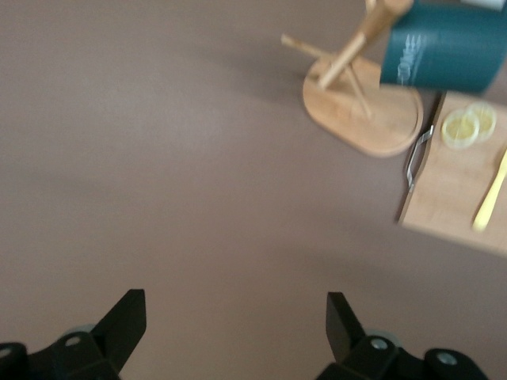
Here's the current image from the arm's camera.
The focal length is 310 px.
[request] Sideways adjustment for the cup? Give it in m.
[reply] 0.184 metres right
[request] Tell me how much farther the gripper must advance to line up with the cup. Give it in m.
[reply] 0.134 metres
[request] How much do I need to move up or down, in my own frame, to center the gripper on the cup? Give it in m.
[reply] 0.182 metres up
